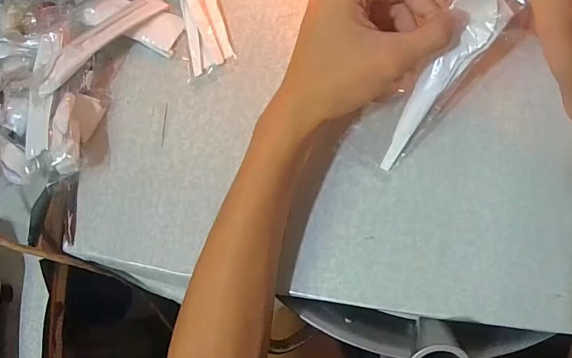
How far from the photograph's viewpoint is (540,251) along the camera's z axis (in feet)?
0.949

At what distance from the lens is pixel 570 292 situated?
27.6 cm

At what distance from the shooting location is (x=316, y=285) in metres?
0.326

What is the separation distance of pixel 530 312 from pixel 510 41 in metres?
0.225

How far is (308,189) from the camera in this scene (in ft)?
1.086

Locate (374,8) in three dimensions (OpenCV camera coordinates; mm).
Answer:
(55, -120, 292)

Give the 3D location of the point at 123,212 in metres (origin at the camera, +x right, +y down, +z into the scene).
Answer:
(-0.148, 0.025, 0.384)

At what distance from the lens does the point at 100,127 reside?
41.0cm

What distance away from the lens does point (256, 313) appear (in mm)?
298

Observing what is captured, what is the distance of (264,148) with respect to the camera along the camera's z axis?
293 mm

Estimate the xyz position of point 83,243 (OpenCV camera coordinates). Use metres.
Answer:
(-0.194, 0.051, 0.388)

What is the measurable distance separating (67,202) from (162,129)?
116mm

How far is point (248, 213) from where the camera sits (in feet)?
0.963

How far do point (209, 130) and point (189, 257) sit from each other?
0.352 ft

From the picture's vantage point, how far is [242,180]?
300 millimetres
